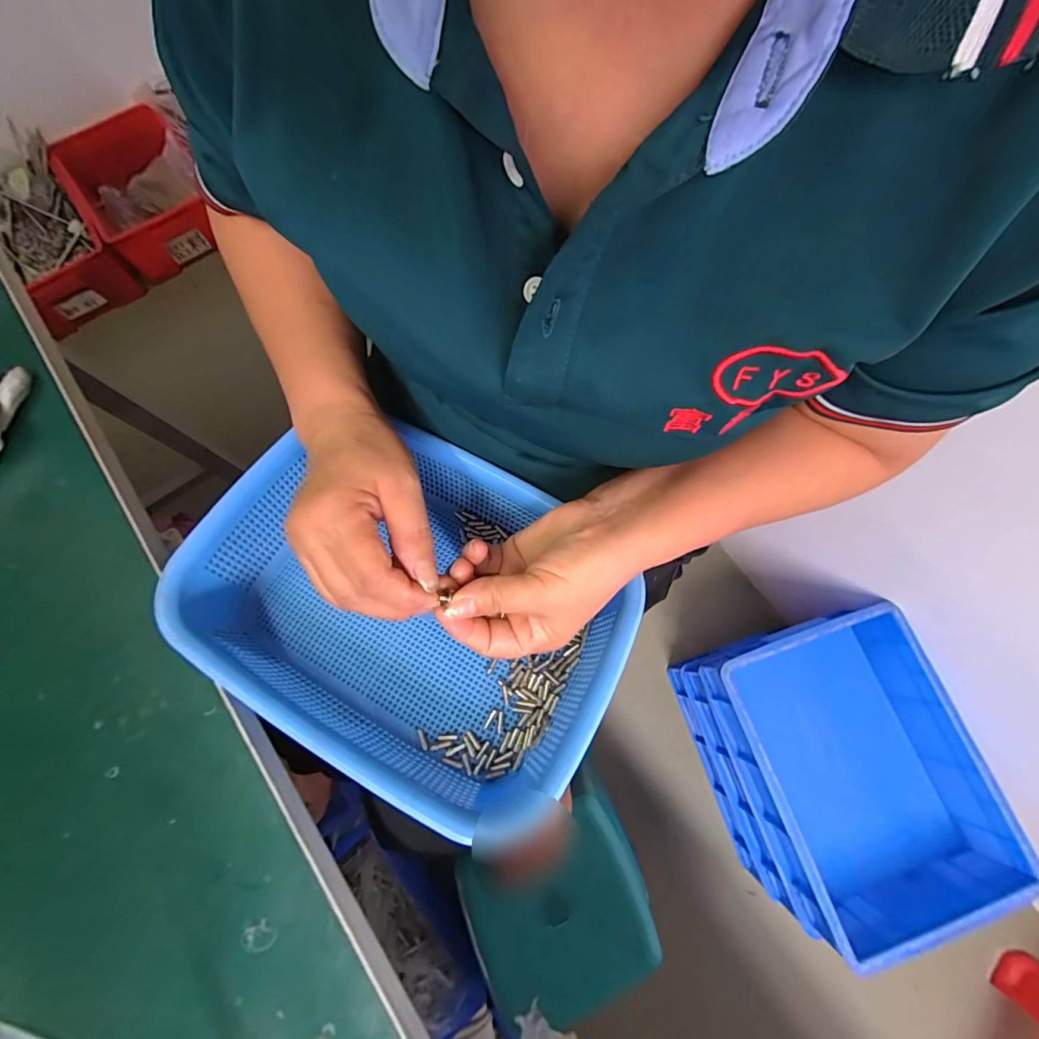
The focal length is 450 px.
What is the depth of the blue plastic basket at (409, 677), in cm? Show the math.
Edges: (223, 494), (592, 742)
True size ~ 31.9 cm
Size in the image = sqrt((592 - 223)**2 + (742 - 494)**2) = 445 px
Depth = focal length * true size / size in the image = 450 * 31.9 / 445 = 32.3 cm
